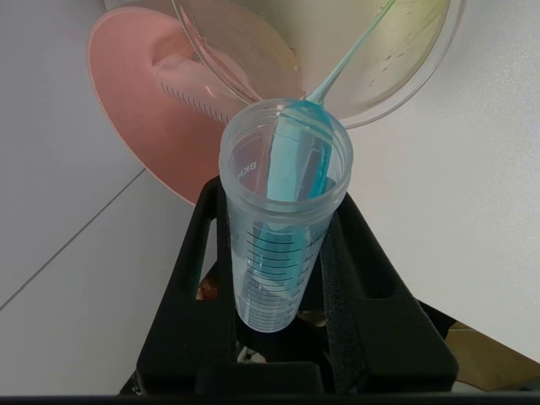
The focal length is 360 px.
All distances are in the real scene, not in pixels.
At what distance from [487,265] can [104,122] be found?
1.137 ft

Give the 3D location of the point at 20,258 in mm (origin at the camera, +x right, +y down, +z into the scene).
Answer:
(-228, 51, 314)

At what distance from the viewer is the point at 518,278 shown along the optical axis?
27.1 centimetres

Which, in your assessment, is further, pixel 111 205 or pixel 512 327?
pixel 111 205

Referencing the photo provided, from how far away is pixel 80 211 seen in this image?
1.176 ft

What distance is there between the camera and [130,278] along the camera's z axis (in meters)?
0.504

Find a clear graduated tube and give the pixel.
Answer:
(190, 95)

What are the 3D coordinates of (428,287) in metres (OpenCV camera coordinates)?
(0.141, 0.076, 0.335)

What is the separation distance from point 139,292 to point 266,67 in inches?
17.95

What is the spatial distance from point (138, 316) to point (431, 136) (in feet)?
1.703

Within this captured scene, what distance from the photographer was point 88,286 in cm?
42.2

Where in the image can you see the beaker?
[392, 67]

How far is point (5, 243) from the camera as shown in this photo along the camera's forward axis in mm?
293

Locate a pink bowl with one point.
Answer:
(140, 112)

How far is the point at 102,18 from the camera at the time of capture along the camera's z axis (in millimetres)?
173

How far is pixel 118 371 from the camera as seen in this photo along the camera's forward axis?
0.582 meters

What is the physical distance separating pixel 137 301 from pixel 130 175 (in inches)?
9.46

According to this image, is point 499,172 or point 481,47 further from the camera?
point 499,172

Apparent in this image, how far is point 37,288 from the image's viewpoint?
34.9 centimetres
